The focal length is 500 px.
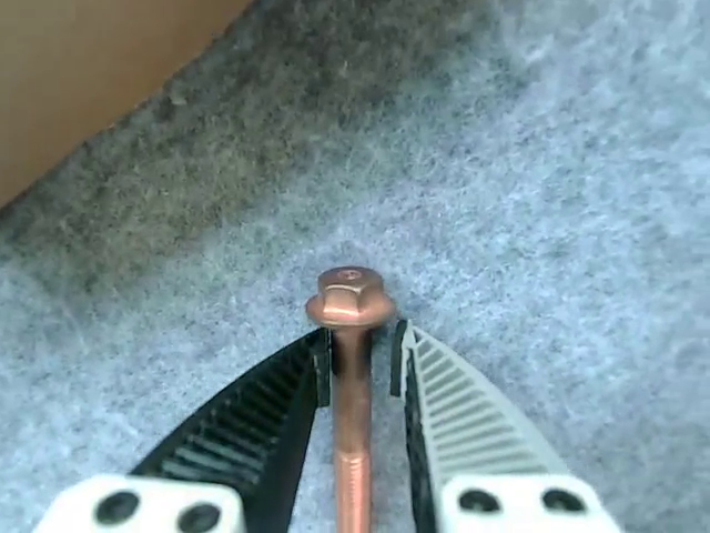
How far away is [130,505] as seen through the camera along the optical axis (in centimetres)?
7.2

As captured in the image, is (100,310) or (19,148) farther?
(100,310)

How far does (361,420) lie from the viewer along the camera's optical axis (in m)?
0.123

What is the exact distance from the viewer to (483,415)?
9.2 cm

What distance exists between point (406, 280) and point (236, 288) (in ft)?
0.138

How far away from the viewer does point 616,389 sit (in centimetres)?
12.2

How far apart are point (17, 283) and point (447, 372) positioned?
11.1 cm

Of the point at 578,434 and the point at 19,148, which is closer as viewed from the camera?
the point at 19,148

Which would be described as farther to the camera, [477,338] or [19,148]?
[477,338]

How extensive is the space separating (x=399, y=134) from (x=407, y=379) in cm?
5.4

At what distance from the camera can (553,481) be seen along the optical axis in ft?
0.245

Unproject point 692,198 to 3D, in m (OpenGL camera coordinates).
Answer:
(0.074, 0.015, -0.110)

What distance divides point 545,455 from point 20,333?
13.0cm

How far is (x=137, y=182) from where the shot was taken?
12.0 centimetres

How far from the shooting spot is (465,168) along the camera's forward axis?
113 mm

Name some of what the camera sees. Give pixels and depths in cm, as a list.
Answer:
- grey carpet (555,167): 11.1 cm
- cardboard box (88,67): 8.5 cm

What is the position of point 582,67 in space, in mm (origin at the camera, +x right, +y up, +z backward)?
(48, 42, -106)

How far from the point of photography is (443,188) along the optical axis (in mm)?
114
